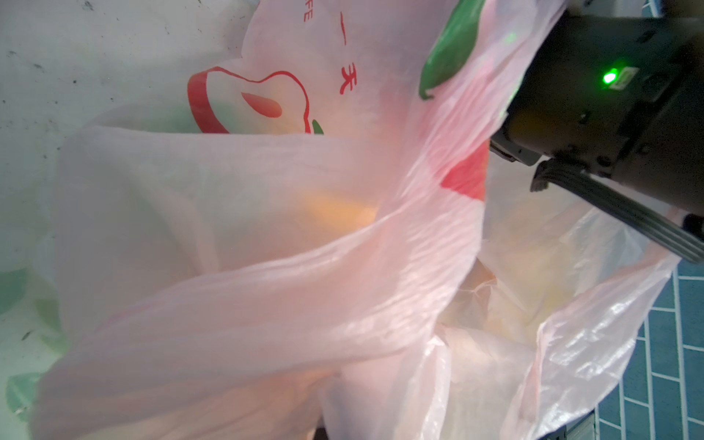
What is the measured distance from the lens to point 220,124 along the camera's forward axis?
16.5cm

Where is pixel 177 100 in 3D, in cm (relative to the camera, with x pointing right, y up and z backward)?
(-10.7, 8.2, -15.8)

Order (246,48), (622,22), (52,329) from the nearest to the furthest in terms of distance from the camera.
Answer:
1. (622,22)
2. (52,329)
3. (246,48)

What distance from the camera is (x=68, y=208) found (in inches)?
4.97

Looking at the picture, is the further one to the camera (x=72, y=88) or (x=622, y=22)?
(x=72, y=88)

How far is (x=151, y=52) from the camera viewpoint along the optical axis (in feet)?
0.497

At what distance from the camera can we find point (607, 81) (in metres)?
0.092

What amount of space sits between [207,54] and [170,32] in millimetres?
21

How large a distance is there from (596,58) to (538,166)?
0.040 meters

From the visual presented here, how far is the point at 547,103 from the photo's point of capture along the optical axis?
0.106 meters

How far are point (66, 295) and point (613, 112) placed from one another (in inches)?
9.91

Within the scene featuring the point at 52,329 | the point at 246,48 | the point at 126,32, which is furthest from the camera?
the point at 246,48

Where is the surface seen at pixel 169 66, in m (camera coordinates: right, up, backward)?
(-0.111, 0.101, -0.156)

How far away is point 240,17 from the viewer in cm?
17.9

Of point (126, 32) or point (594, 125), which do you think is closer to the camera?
point (594, 125)

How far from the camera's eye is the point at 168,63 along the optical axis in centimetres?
15.6

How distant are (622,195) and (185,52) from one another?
240mm

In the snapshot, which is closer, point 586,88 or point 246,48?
point 586,88

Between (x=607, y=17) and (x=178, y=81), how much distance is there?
22.0 centimetres

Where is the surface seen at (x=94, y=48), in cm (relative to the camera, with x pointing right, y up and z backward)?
(-13.9, 9.9, -13.8)

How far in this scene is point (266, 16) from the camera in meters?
0.178

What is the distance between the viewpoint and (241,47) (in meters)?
0.178

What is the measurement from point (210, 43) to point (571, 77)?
0.206 meters
